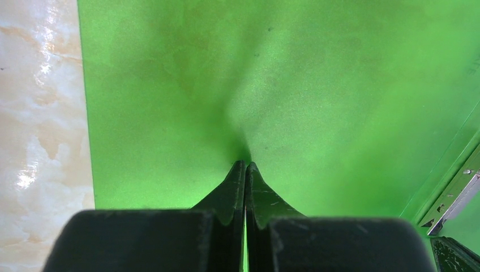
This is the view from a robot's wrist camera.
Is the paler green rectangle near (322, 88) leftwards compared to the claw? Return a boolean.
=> False
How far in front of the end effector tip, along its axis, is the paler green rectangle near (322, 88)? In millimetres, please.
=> 27 millimetres.
